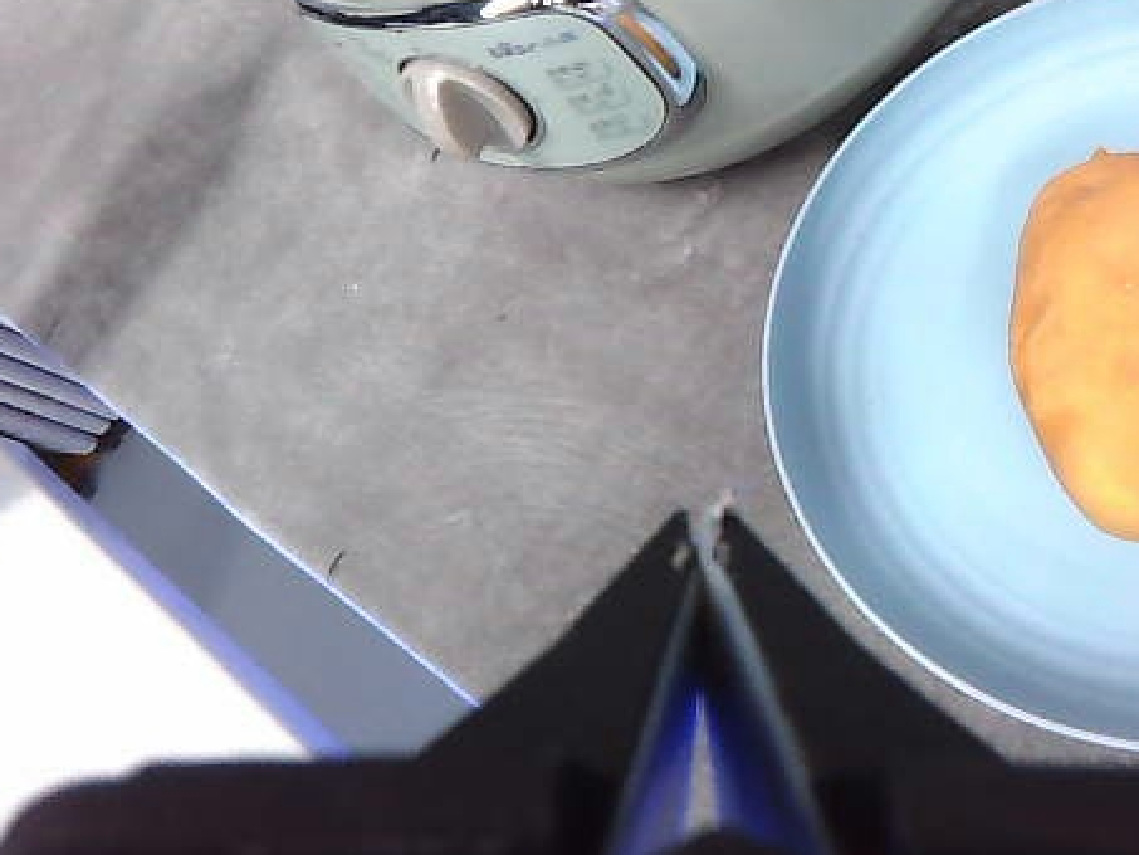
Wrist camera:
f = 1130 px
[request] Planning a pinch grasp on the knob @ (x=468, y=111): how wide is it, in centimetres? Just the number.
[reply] 3.9
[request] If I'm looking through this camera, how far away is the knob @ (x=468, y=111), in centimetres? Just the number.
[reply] 31.4
